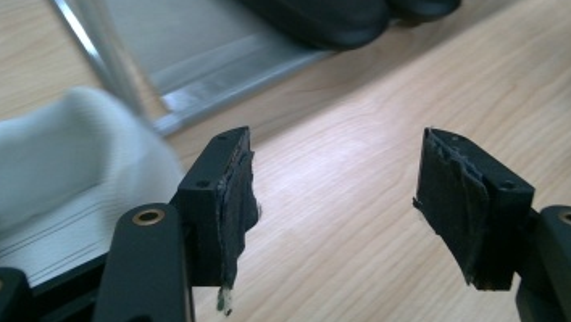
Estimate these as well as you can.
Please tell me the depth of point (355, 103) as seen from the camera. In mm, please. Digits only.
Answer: 263
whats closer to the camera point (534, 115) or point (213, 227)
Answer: point (213, 227)
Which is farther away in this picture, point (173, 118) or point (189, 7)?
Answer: point (189, 7)
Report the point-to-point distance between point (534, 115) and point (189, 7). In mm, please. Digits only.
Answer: 302
